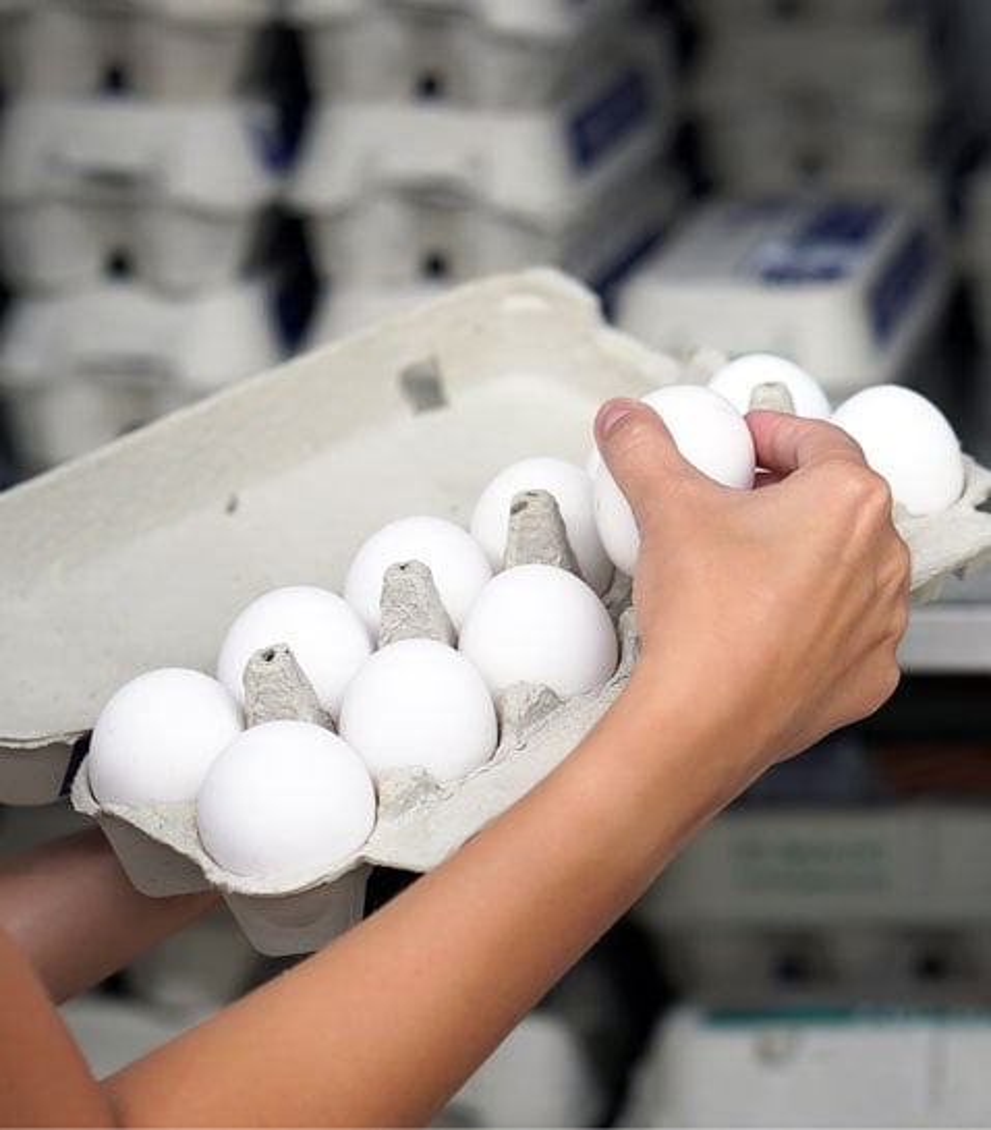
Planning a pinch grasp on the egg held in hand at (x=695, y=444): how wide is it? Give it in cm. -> 3.9 centimeters.
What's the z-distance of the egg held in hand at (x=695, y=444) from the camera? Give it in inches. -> 37.2 inches.
